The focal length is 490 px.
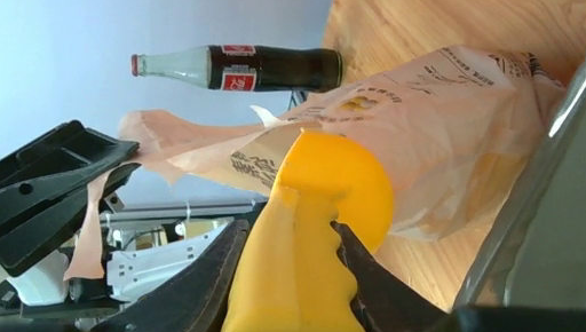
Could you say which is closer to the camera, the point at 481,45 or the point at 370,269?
the point at 370,269

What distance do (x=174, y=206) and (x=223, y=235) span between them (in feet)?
2.949

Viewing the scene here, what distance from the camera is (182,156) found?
28.1 cm

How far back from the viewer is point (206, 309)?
79 mm

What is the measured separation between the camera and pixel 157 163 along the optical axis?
29.1 cm

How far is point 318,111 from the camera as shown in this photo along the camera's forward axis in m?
0.263

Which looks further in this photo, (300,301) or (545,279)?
(545,279)

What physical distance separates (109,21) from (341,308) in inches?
28.96

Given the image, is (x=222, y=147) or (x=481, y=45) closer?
(x=222, y=147)

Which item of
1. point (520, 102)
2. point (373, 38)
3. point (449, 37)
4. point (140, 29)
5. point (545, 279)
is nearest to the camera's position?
point (520, 102)

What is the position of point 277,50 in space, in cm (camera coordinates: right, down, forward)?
(-2.1, -15.8, 67.7)

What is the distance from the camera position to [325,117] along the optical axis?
25.8 cm

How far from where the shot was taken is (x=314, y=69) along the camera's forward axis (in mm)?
689

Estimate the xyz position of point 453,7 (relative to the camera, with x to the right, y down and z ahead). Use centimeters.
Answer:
(15.0, -14.7, 45.8)

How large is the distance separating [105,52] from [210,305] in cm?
74.9

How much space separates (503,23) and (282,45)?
0.471 m

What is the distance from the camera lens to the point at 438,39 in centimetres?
48.0

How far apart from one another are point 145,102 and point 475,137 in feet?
2.193

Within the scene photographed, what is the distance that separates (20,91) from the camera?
0.754m

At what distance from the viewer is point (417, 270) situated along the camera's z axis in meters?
0.528

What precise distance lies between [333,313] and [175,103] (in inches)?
31.65

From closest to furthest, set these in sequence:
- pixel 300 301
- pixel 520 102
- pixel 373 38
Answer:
pixel 300 301
pixel 520 102
pixel 373 38

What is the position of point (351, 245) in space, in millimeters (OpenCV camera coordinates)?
(14, 19, 115)
